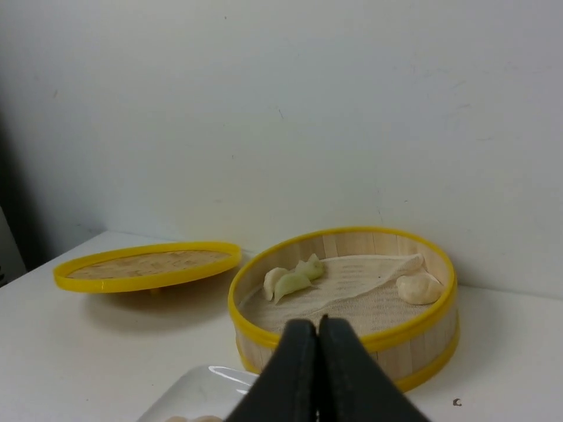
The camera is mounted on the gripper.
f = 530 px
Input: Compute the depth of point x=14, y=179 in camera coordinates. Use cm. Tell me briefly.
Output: 120.9 centimeters, roughly.
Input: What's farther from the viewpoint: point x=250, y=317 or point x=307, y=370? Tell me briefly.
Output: That would be point x=250, y=317.
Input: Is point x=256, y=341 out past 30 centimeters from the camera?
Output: Yes.
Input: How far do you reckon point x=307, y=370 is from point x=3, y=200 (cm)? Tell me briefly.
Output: I'd say 136.9 centimeters.
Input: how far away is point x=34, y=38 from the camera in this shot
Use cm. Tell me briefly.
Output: About 95.7 centimeters from the camera.
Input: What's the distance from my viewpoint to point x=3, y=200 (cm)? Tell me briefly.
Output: Roughly 128.8 centimeters from the viewpoint.
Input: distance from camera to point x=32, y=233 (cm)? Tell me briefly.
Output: Depth: 128.5 centimeters.
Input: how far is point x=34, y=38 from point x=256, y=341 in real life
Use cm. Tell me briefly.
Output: roughly 73.0 centimeters
